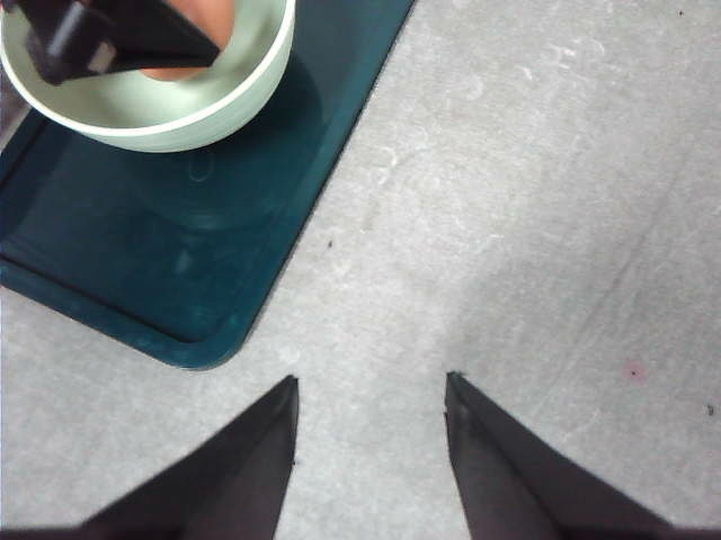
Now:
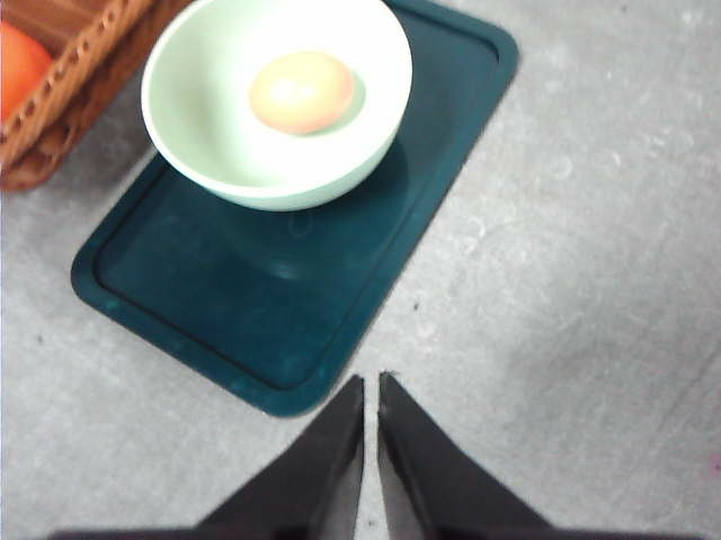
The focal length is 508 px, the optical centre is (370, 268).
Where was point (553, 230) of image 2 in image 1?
[466, 153]
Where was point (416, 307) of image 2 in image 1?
[330, 245]
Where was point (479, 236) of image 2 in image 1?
[391, 166]
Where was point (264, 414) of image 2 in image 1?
[177, 369]
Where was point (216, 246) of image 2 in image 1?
[111, 198]
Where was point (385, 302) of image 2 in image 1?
[298, 242]
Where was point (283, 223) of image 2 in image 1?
[182, 167]
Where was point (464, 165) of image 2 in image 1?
[372, 92]
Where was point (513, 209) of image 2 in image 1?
[424, 135]
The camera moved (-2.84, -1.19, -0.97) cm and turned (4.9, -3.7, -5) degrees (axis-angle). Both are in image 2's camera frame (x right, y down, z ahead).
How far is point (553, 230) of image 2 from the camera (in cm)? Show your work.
In image 1: (466, 153)
Lens distortion: small
With the camera's turn undone = (466, 153) rotated by (-4.9, 3.7, 5) degrees = (507, 207)
Disparity in x = 507 − 553 = -46 px
Pixels from centre = 507 − 370 = 137 px
Depth = (focal length × move right − pixels from centre × move ahead) / disparity = (508 × (-2.84) − 137 × (-0.97)) / (-46) = (-1442.72 − (-132.89)) / (-46) = -1309.83 / (-46) = 28.5 cm
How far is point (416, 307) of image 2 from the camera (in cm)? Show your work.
In image 1: (330, 245)
Lens distortion: small
With the camera's turn undone = (330, 245) rotated by (-4.9, 3.7, 5) degrees = (363, 286)
Disparity in x = 363 − 416 = -53 px
Pixels from centre = 363 − 370 = -7 px
Depth = (focal length × move right − pixels from centre × move ahead) / disparity = (508 × (-2.84) − (-7) × (-0.97)) / (-53) = (-1442.72 − 6.79) / (-53) = -1449.51 / (-53) = 27.3 cm
